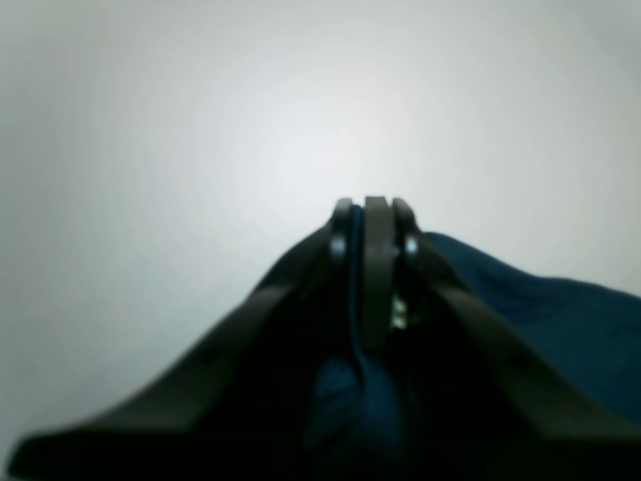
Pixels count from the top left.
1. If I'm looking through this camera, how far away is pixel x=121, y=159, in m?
0.132 m
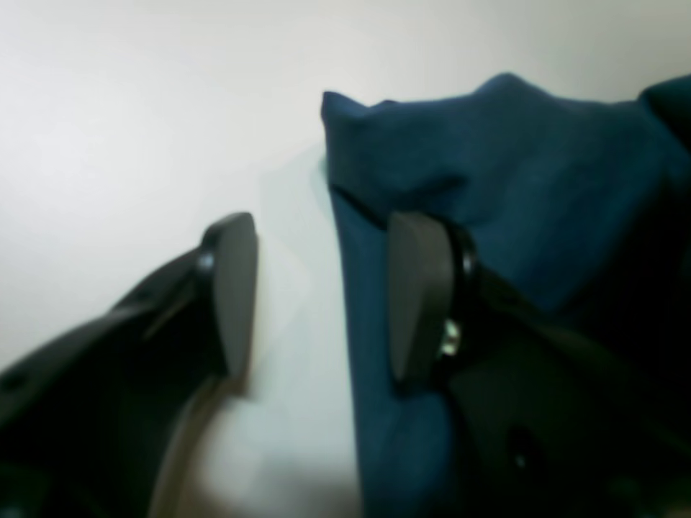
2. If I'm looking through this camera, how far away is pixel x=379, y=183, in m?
0.121 m
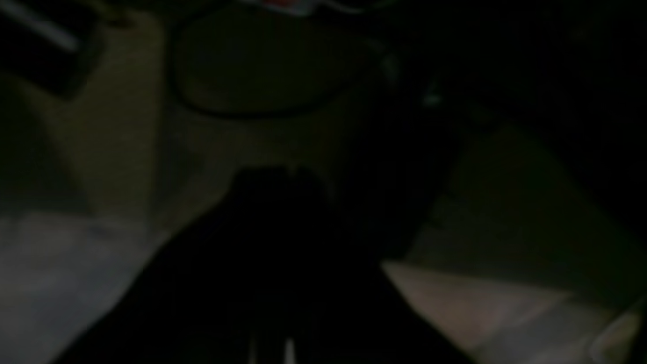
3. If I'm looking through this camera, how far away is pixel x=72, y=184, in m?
0.699 m
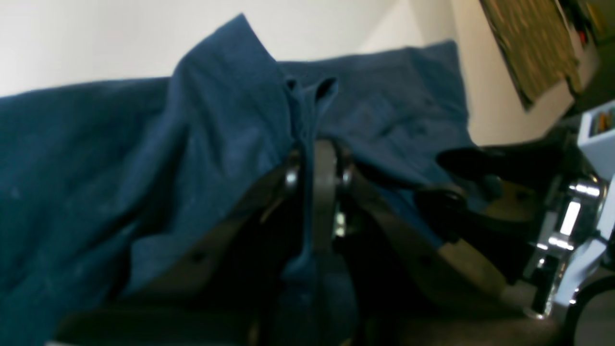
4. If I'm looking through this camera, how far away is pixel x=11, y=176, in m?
0.100 m
